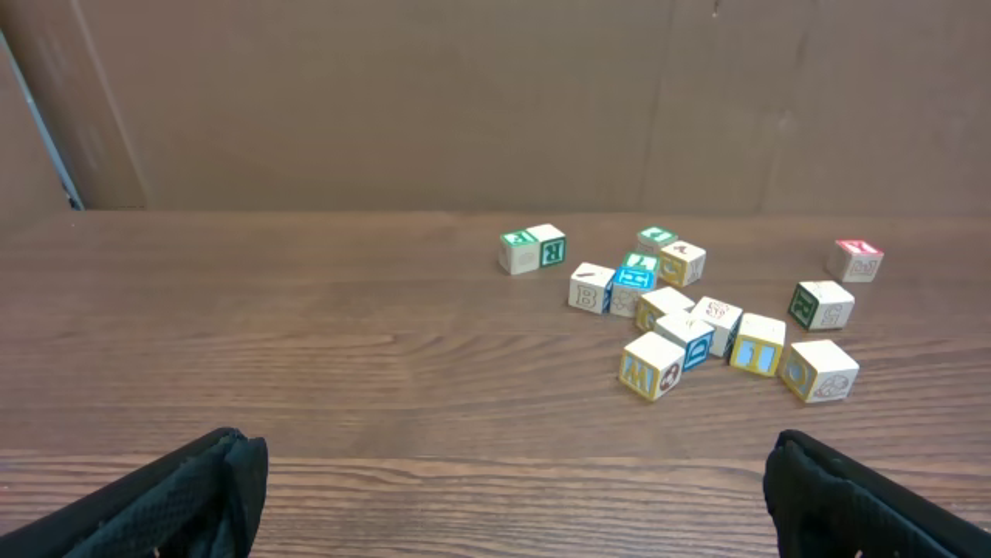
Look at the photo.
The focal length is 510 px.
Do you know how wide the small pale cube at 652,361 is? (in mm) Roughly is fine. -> 42 mm.
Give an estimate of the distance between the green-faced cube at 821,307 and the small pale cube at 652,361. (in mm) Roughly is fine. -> 170 mm.
